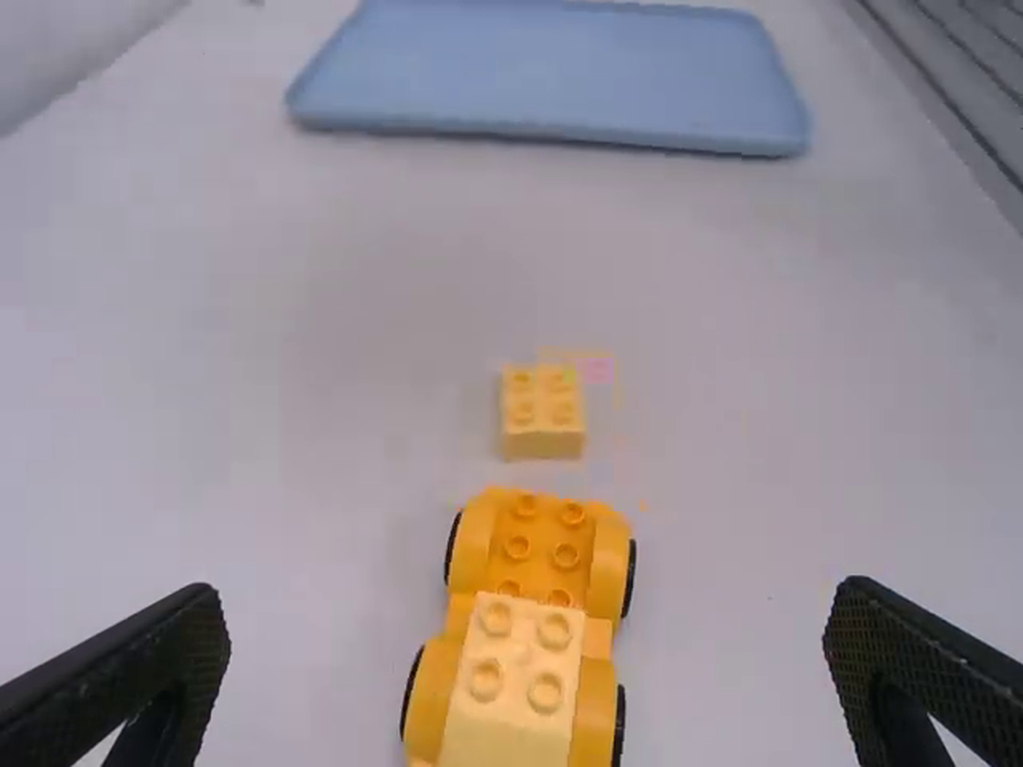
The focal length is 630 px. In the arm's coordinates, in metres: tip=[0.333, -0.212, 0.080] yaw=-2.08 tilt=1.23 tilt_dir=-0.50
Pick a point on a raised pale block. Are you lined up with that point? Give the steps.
Raised pale block: pixel (517, 679)
Going straight down, the gripper lands at: (539, 757)
Offset right in the image ~ -0.006 m
Offset up in the image ~ 0.019 m
Image right, in the arm's axes = (cos(yaw), sin(yaw)) = (cos(-2.08), sin(-2.08)) = (-0.487, -0.873)
Image up, in the arm's axes = (-sin(yaw), cos(yaw)) = (0.873, -0.487)
Move = offset right * image right + offset up * image up = -0.006 * (-0.487, -0.873) + 0.019 * (0.873, -0.487) = (0.020, -0.004) m
Goal = tip + move = (0.333, -0.212) + (0.020, -0.004) = (0.353, -0.216) m
Length of the move = sqrt(0.020**2 + (-0.004)**2) = 0.02040 m
Lined up (within 0.02 m)? 0.02040 >= 0.02, so no
